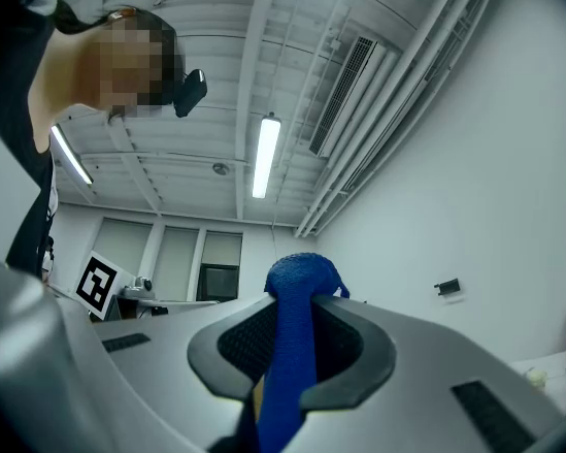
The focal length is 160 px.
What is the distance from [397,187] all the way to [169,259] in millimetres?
3813

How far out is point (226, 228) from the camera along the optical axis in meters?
3.103

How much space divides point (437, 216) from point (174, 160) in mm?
3164

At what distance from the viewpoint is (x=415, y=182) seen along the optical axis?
1145 millimetres

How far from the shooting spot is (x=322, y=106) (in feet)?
4.496

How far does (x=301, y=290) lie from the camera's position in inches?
3.80

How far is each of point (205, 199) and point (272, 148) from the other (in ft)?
5.971

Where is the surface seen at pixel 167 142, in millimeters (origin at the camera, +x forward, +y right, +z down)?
(1668, -1559, -1075)

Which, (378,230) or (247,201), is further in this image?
(247,201)

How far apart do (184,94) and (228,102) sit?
155.1 centimetres

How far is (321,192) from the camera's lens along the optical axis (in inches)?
83.64

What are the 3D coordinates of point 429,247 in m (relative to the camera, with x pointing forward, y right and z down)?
(1.001, 1.236, 0.197)

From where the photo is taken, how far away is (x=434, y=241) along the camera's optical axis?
0.957m

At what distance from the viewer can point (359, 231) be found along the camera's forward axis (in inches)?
78.34

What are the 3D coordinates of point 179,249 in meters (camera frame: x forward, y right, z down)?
(2.814, -2.038, 0.464)

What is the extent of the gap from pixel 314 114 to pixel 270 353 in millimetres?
1930

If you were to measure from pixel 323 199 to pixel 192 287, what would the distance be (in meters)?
2.699

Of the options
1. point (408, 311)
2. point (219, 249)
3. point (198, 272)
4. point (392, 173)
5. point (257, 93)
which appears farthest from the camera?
point (219, 249)

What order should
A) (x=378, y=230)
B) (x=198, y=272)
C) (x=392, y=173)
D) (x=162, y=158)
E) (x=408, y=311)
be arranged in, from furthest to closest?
(x=198, y=272), (x=162, y=158), (x=378, y=230), (x=392, y=173), (x=408, y=311)

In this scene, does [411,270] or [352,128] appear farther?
[352,128]

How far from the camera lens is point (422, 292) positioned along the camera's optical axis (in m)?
1.010

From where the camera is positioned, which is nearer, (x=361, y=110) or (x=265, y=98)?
(x=361, y=110)

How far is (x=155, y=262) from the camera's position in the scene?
2.561 metres
